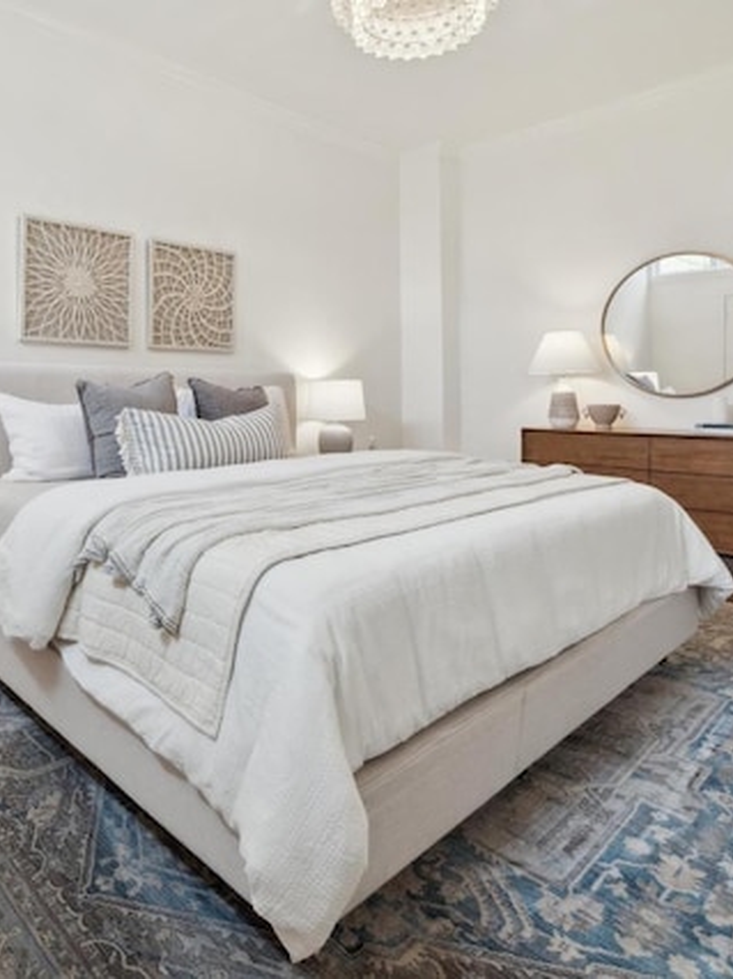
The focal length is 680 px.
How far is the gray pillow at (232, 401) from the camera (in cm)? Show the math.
Edge pixels: (192, 393), (268, 403)
Actual size ≈ 35.7 cm
Apparent size = √((268 - 192)² + (403 - 393)²) = 77 px
Distance = focal length × actual size / apparent size = 680 × 35.7 / 77 = 315.3 cm
